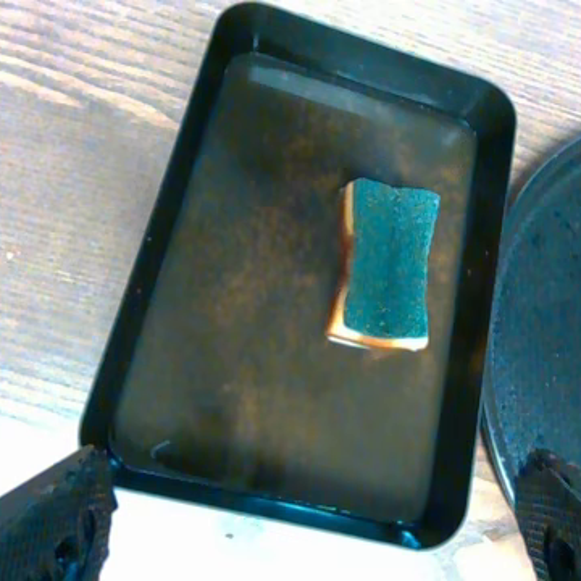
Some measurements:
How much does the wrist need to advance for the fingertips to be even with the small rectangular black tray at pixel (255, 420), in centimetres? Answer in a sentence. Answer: The small rectangular black tray at pixel (255, 420) lies ahead of the gripper tips, along the gripper axis, by 15.4 centimetres.
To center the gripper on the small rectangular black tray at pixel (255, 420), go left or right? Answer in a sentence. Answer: With respect to the fingers, the small rectangular black tray at pixel (255, 420) is located on the left.
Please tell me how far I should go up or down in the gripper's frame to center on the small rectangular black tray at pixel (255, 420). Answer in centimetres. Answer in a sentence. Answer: The up/down offset of the small rectangular black tray at pixel (255, 420) from the tool axis, in the end effector's frame, is 11.5 centimetres down.
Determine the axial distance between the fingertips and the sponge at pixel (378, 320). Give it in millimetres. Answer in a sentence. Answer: For the fingertips to be even with the sponge at pixel (378, 320), the arm must advance 177 millimetres.
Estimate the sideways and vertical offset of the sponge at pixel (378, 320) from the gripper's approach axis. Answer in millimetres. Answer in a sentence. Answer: The alignment correction needed for the sponge at pixel (378, 320) in the gripper's frame is 34 millimetres to the right and 66 millimetres down.
